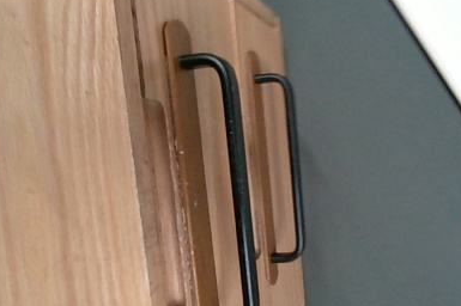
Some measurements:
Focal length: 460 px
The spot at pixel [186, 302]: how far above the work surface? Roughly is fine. 32 centimetres
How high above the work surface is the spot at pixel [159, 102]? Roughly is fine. 31 centimetres
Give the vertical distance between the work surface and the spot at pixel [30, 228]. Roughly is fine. 34 centimetres
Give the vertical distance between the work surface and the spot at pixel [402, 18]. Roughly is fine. 0 centimetres
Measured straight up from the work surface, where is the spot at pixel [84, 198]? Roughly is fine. 34 centimetres
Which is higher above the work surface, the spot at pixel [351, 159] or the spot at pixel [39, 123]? the spot at pixel [39, 123]
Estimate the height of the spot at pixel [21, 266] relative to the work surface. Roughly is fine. 34 centimetres
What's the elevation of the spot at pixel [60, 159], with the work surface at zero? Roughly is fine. 34 centimetres
